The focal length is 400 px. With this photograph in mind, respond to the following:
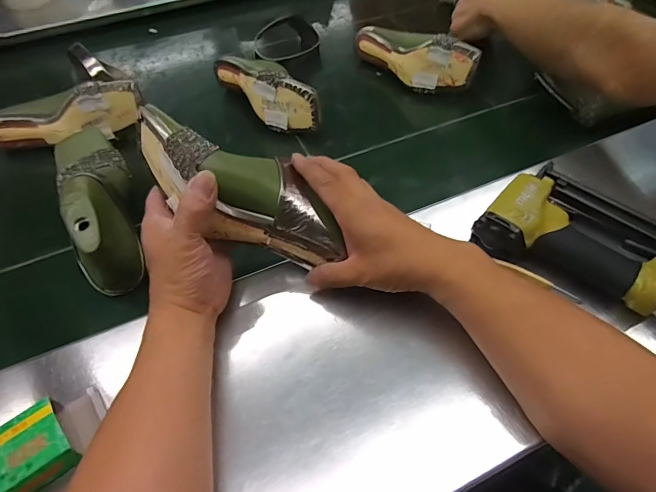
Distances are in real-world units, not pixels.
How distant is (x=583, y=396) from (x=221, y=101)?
2.097ft

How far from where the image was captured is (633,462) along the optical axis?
0.814ft

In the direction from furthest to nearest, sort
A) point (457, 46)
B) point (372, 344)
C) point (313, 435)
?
point (457, 46) > point (372, 344) > point (313, 435)

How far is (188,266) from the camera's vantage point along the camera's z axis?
12.71 inches

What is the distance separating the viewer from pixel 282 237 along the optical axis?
14.48 inches

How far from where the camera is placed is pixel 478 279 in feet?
1.03

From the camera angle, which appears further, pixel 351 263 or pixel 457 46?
pixel 457 46

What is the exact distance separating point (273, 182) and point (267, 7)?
0.99 meters

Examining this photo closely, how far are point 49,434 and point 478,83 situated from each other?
0.71 metres

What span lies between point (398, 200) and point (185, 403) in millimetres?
357

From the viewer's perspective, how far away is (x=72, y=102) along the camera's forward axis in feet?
1.80

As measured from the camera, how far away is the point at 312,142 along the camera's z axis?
597 mm

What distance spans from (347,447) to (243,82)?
506 mm

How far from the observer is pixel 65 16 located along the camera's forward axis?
3.636ft

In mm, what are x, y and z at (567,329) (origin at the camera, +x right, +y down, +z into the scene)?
(175, 61, 285)

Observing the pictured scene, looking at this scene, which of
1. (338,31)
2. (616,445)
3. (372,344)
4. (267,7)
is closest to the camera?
(616,445)

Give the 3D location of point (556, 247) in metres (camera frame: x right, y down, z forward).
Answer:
(0.222, 0.002, 0.380)

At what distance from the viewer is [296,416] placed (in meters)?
0.33

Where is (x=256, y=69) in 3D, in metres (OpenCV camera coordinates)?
(-0.099, -0.248, 0.570)

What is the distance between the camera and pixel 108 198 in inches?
17.06

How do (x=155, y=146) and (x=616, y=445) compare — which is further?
(x=155, y=146)

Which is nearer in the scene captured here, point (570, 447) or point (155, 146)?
point (570, 447)

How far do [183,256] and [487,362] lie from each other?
0.851ft
